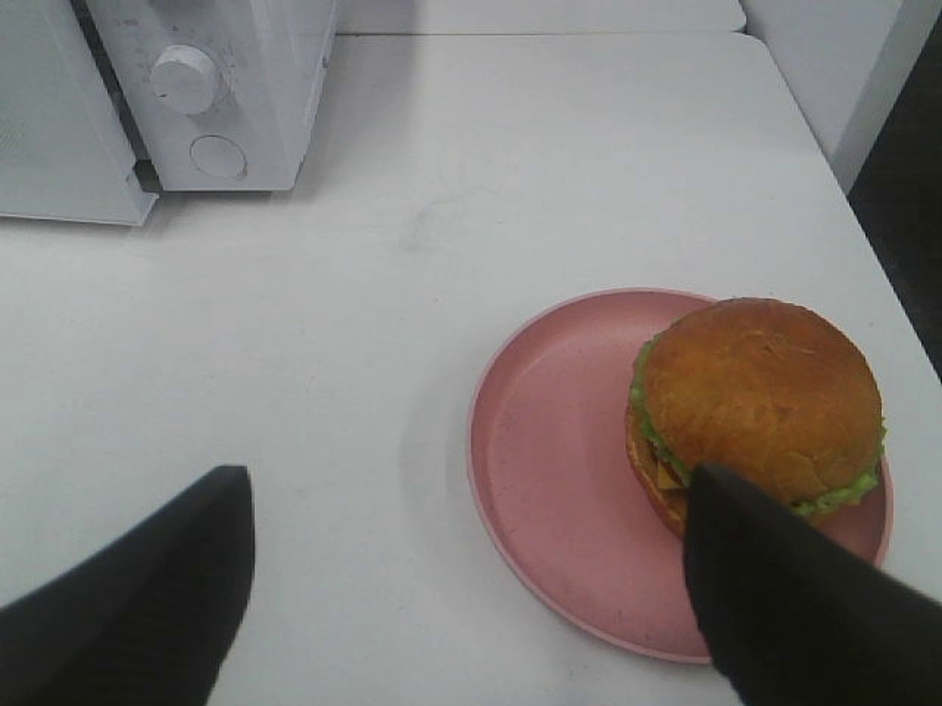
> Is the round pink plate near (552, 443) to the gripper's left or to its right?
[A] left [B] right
[B] right
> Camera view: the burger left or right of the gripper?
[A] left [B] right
[B] right
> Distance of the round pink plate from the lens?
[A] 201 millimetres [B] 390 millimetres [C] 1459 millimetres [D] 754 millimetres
[B] 390 millimetres
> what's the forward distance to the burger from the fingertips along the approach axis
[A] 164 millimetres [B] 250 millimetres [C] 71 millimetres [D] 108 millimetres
[A] 164 millimetres
